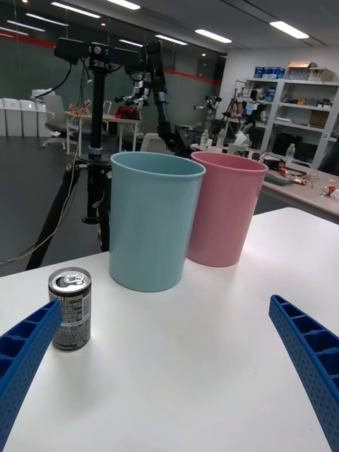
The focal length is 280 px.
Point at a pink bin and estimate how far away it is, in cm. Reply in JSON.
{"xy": [229, 193], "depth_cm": 53.7}
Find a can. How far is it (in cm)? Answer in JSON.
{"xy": [73, 289], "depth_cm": 33.2}
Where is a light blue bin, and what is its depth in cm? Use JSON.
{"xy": [153, 209], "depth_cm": 43.1}
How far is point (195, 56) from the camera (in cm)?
747.9
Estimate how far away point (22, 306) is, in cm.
43.7
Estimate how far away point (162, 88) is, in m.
0.784
